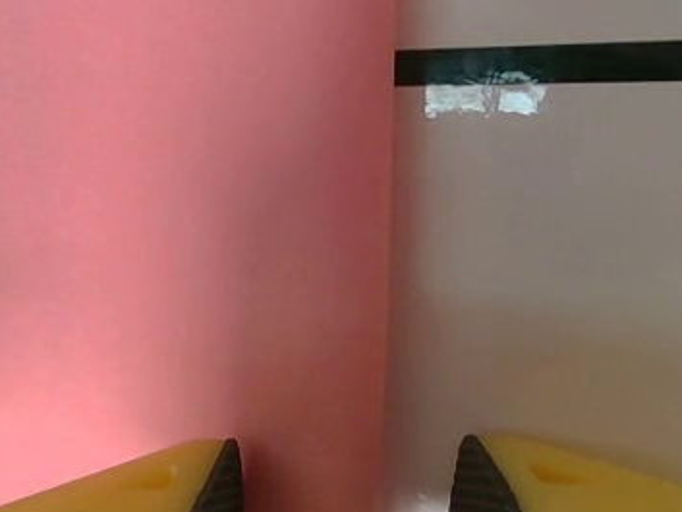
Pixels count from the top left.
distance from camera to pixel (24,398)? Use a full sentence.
The distance from the camera to pixel (24,398) is 4.7 inches.
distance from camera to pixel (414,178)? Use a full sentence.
The distance from the camera to pixel (414,178) is 3.4 inches.
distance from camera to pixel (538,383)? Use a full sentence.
The distance from the camera to pixel (538,383) is 3.5 inches.
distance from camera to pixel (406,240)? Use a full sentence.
The distance from the camera to pixel (406,240) is 3.5 inches.
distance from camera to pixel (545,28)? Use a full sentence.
The distance from the camera to pixel (545,28) is 3.0 inches.
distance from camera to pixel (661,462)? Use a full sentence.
The distance from the camera to pixel (661,462) is 3.4 inches.
